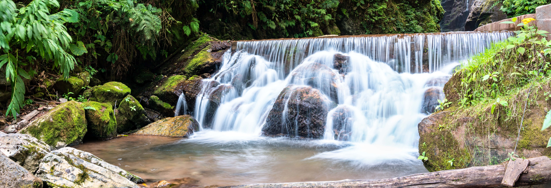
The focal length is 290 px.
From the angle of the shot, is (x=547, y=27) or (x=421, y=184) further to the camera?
(x=547, y=27)

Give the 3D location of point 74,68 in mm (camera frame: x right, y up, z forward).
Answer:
(-4221, 530, 5973)

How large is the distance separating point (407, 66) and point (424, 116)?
102 inches

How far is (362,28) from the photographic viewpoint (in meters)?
14.2

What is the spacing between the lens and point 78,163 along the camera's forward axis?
291 centimetres

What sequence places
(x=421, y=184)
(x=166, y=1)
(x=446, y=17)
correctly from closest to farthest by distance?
(x=421, y=184), (x=166, y=1), (x=446, y=17)

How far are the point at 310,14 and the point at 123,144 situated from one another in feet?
31.4

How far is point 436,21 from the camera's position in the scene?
15791mm

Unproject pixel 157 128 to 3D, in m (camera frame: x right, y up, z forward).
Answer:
(-2.72, -0.80, 6.56)

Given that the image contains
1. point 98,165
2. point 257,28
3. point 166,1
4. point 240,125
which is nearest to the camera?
point 98,165

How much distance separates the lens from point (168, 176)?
12.2 feet

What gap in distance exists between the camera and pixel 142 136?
6.27 meters

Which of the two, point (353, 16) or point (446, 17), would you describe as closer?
point (353, 16)

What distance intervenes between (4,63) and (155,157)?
2327 mm

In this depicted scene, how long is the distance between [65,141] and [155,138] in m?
1.61

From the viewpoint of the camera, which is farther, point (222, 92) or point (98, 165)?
point (222, 92)

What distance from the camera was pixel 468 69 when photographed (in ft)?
11.4

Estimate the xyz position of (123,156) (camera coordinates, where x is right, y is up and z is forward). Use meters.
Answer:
(-2.50, -1.02, 4.68)

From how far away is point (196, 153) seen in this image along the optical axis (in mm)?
4987

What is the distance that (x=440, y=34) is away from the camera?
7548 mm

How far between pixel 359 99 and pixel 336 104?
614mm

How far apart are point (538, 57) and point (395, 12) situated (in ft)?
42.8

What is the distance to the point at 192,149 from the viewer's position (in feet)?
17.2
